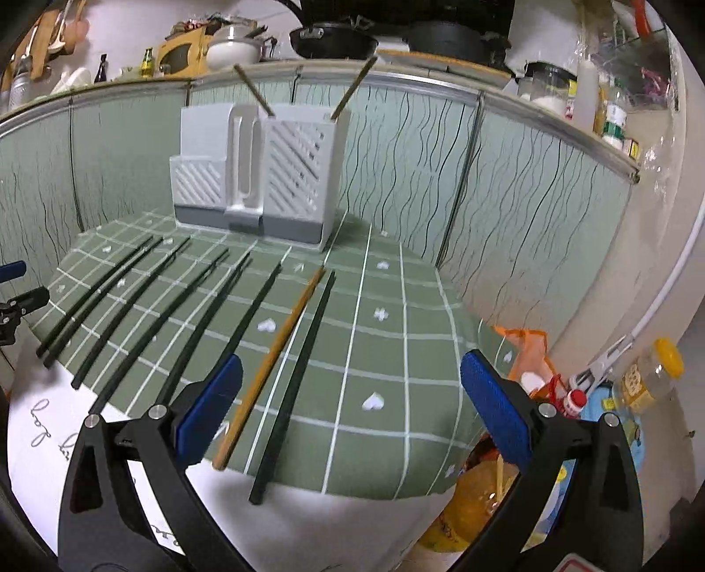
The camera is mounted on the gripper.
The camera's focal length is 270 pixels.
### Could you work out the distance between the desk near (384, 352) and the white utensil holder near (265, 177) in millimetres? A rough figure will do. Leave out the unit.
237

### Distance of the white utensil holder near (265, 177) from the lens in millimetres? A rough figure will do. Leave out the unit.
296

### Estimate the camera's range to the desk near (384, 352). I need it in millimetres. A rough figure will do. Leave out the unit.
223

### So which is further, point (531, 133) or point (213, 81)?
point (213, 81)

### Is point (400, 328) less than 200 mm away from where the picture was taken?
no

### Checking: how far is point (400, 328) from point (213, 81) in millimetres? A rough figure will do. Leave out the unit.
898

